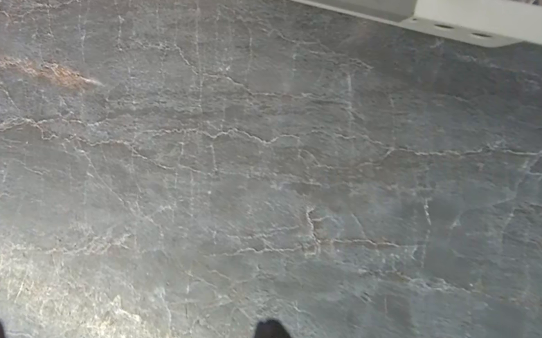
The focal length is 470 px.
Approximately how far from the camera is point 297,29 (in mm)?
252

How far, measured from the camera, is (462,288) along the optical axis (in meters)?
0.27

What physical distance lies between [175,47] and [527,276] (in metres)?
0.19

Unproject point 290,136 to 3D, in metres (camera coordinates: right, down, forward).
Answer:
(0.008, -0.017, 0.256)

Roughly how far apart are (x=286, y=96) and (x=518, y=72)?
0.10 metres

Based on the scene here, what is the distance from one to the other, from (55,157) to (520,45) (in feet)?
0.79

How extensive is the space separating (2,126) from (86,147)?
56mm

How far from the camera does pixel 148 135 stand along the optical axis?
9.95 inches

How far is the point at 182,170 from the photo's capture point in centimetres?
25.5

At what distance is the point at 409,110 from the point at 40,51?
20.0 centimetres

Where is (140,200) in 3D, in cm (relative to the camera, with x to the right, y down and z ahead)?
(-7.2, 1.7, 25.5)

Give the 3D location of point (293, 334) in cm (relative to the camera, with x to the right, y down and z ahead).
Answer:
(0.6, 7.6, 26.4)

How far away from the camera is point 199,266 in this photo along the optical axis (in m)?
0.26

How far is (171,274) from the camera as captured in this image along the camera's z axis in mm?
259

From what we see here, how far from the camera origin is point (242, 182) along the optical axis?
0.26m

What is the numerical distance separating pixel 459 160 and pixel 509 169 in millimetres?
20

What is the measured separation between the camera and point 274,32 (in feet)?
0.83

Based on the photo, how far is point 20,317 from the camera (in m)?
0.26
